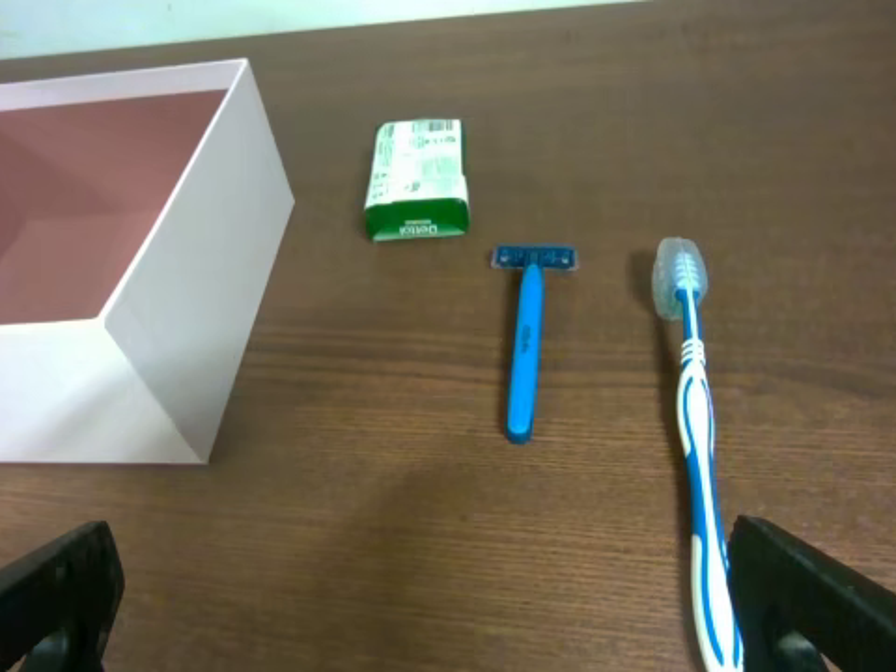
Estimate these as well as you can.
tcp to the box at (51, 224) along the approach axis, how far
[A] 89 cm
[B] 33 cm
[C] 54 cm
[D] 20 cm
-> B
Which way should I jog the tool to line it up with the toothbrush at (682, 280), left or right?
[A] right
[B] left
-> A
What's the straight-line gap from fingertip to the blue razor at (532, 258)?
[A] 24 cm
[B] 44 cm
-> A
With respect to the gripper, is the box at (51, 224) located on the left or on the right?
[A] left
[B] right
-> A
gripper pushed 30 cm where it points... still short of the toothbrush at (682, 280)?
[A] No
[B] Yes
-> A
